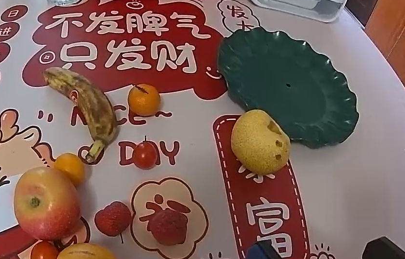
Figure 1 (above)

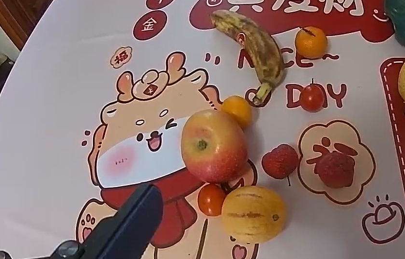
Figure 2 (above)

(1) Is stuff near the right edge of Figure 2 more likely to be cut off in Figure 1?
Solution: no
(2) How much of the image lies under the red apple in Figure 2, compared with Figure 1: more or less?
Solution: more
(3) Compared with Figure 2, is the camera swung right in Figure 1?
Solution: yes
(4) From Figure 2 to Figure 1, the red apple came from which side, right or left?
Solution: right
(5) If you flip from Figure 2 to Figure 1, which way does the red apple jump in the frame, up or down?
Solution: down
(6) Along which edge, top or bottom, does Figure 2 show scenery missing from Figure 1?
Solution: bottom
